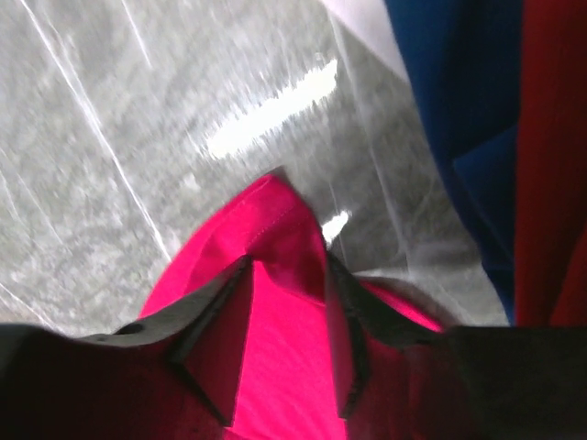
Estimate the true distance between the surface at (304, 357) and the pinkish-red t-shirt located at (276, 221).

8.3 cm

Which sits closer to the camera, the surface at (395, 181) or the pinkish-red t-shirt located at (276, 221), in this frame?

the surface at (395, 181)

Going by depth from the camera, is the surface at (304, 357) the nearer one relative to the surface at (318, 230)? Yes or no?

no

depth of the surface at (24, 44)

14.3 cm

